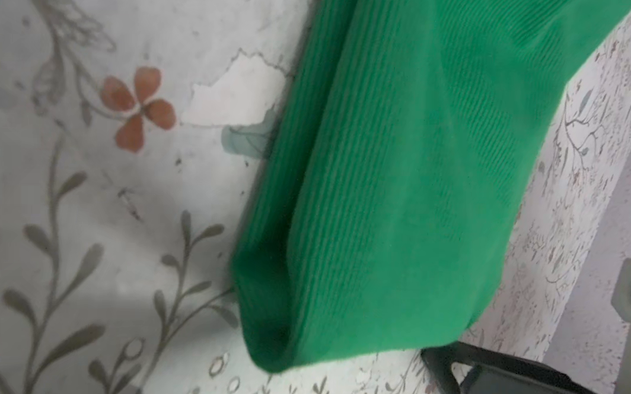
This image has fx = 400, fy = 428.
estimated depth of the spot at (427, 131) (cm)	12
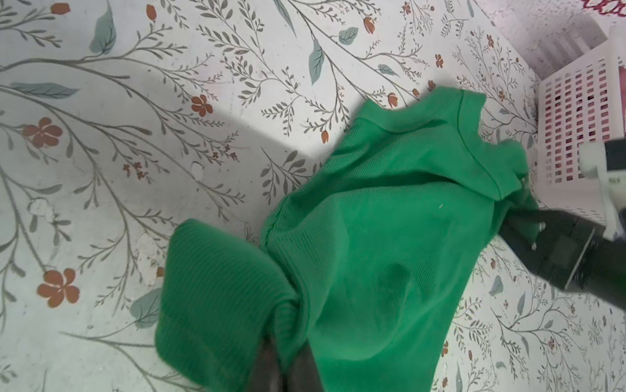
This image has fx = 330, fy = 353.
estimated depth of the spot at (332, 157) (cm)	28
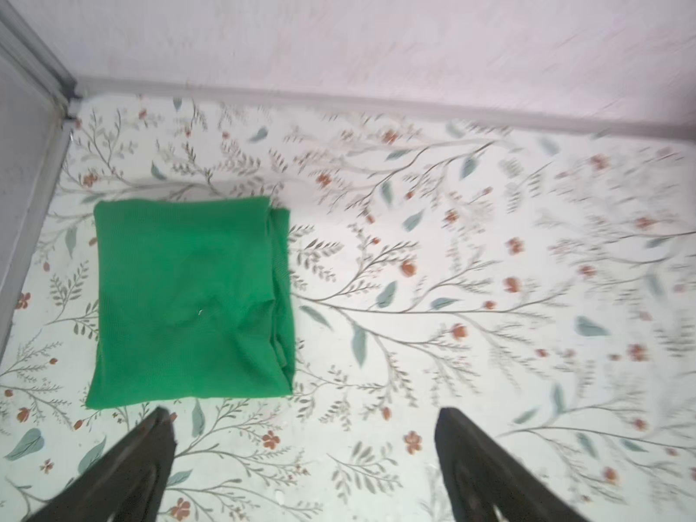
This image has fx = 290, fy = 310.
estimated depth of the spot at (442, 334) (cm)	30
